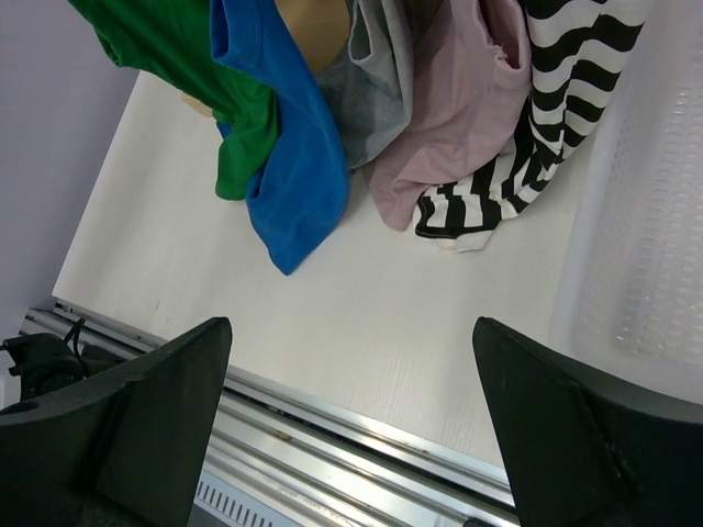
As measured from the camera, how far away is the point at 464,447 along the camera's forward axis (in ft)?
1.329

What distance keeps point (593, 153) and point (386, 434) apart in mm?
321

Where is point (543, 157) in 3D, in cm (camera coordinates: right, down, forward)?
(15.5, -9.2, 35.5)

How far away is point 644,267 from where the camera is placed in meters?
0.374

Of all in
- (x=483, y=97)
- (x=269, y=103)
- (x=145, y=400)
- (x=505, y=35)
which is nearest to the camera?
(x=145, y=400)

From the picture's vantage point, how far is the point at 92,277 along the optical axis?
0.729 metres

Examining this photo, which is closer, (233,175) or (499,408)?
(499,408)

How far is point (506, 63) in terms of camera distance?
256mm

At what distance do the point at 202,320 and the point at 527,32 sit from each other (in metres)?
0.510

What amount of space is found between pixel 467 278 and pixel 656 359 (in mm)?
176

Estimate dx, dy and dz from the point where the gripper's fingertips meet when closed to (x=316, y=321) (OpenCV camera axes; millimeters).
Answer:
(-45, 43, 362)

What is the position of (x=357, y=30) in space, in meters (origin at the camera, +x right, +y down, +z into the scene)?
(0.001, -0.202, 0.362)

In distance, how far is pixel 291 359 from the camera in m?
0.513

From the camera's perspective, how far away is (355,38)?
365mm

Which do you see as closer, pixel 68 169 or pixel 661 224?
pixel 661 224

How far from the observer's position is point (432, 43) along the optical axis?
1.427 feet

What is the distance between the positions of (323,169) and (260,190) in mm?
90

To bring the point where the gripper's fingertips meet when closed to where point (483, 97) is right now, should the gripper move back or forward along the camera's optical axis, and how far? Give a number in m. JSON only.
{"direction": "forward", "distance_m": 0.182}

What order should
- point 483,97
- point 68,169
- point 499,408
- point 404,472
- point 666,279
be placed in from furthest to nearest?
point 68,169, point 404,472, point 666,279, point 483,97, point 499,408

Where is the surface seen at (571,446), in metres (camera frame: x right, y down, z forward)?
(0.042, 0.034, 0.082)

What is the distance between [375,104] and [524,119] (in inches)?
6.55

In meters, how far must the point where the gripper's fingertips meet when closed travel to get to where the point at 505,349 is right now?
0.053

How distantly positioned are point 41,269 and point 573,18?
0.910 meters

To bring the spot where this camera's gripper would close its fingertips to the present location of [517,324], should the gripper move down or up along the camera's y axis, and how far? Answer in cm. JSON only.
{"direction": "down", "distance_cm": 3.5}

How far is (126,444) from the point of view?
81 millimetres

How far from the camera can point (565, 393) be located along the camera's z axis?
0.084 metres

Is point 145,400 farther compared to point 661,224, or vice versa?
point 661,224
